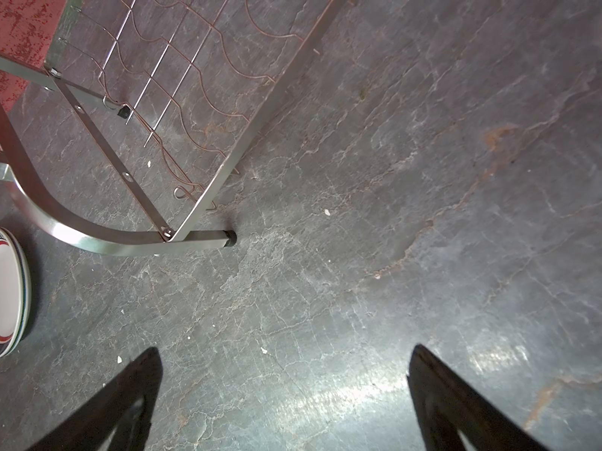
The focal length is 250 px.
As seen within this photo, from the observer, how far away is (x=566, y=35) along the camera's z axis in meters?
0.178

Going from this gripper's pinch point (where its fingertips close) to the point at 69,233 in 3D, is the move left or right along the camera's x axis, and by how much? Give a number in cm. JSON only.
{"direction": "left", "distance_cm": 12.6}

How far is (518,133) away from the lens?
0.608 ft

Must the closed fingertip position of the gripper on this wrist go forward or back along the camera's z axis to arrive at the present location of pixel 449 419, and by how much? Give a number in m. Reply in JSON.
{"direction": "back", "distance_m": 0.017}

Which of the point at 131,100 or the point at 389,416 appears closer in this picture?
the point at 389,416

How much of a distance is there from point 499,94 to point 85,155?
486mm

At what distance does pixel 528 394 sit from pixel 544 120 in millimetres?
171

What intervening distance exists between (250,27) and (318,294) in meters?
0.260

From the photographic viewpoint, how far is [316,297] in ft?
0.757

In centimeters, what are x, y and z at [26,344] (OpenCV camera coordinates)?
(-46.4, 18.8, 39.3)

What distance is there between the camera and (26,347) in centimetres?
39.4

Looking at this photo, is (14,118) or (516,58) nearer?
(516,58)

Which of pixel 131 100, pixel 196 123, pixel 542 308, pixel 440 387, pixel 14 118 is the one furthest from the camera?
pixel 14 118

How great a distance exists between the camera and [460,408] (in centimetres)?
7.3

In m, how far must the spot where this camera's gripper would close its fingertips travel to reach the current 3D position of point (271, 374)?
0.173

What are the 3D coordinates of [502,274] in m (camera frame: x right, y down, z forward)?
(0.139, 0.031, 0.188)

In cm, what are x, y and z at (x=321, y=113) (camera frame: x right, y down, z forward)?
(1.8, -9.5, 23.1)

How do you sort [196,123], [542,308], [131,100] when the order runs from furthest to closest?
1. [131,100]
2. [196,123]
3. [542,308]

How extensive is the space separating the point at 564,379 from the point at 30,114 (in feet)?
2.410

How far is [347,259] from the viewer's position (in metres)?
0.222

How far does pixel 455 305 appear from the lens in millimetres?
196

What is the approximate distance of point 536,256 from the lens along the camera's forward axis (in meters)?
0.182

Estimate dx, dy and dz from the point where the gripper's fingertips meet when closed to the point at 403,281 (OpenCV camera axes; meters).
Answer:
(0.087, -0.008, 0.112)

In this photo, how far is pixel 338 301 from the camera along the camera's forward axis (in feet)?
0.736

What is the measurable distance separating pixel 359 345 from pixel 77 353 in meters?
0.405

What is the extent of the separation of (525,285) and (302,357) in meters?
0.176

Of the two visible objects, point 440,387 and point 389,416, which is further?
point 389,416
